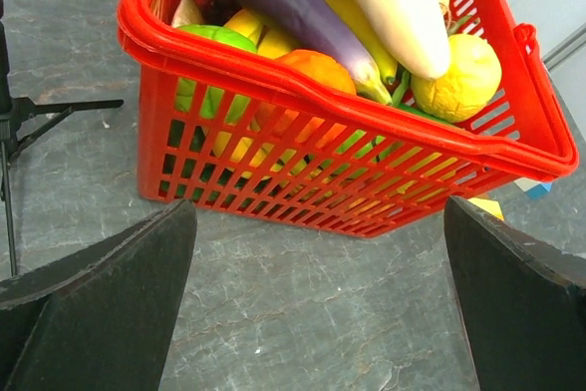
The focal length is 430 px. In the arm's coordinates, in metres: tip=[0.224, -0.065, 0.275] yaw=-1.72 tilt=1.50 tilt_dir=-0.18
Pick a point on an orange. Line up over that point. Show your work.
Orange: at (312, 62)
Spot straight below the gripper: (173, 347)
Gap right in the image ~ 0.026 m
Gap up in the image ~ 0.143 m
Image right, in the arm's axes = (cos(yaw), sin(yaw)) = (cos(-1.72), sin(-1.72)) = (-0.149, -0.989)
Image up, in the arm's axes = (-sin(yaw), cos(yaw)) = (0.989, -0.149)
Move = gap right * image right + gap up * image up = 0.026 * (-0.149, -0.989) + 0.143 * (0.989, -0.149) = (0.138, -0.047) m
Target = tip + move = (0.224, -0.065) + (0.138, -0.047) = (0.362, -0.112) m
Length of the move = sqrt(0.138**2 + (-0.047)**2) = 0.146 m
Already lined up (within 0.02 m)? 0.146 >= 0.02, so no
